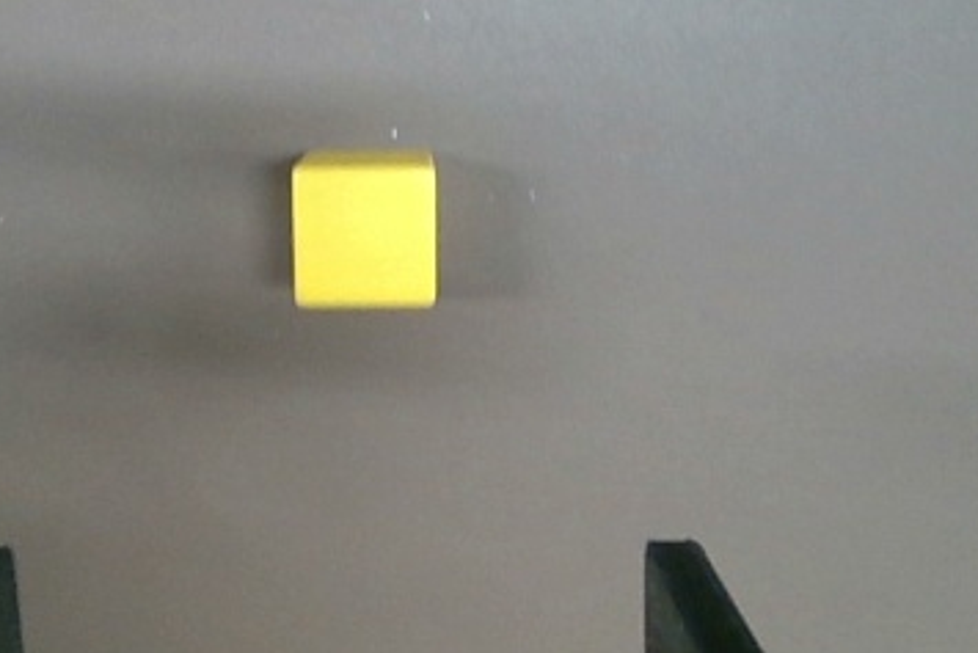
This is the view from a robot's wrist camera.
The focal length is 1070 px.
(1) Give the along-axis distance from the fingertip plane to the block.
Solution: 21.3cm from the fingertips.
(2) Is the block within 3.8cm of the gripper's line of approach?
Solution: Yes
